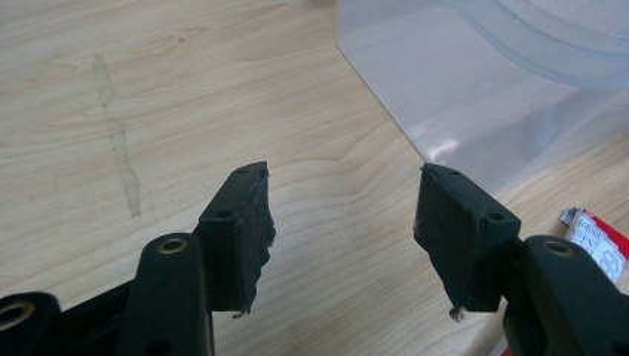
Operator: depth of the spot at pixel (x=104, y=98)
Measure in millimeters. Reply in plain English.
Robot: Approximately 230 millimeters.
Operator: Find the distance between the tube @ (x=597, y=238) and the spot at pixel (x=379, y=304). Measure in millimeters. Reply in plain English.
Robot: roughly 116 millimeters
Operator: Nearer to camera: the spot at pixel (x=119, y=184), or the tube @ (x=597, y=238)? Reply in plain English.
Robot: The tube @ (x=597, y=238) is closer.
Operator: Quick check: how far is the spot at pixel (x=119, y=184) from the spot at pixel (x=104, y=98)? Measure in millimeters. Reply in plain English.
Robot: Approximately 78 millimeters.
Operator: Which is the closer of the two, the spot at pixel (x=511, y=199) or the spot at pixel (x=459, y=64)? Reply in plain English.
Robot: The closer one is the spot at pixel (x=511, y=199).
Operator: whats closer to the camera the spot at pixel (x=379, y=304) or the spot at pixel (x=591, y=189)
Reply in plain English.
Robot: The spot at pixel (x=379, y=304).
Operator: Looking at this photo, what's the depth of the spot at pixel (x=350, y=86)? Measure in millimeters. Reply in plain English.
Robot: Looks like 232 millimeters.
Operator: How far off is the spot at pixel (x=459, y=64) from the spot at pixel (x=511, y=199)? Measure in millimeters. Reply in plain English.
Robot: roughly 112 millimeters
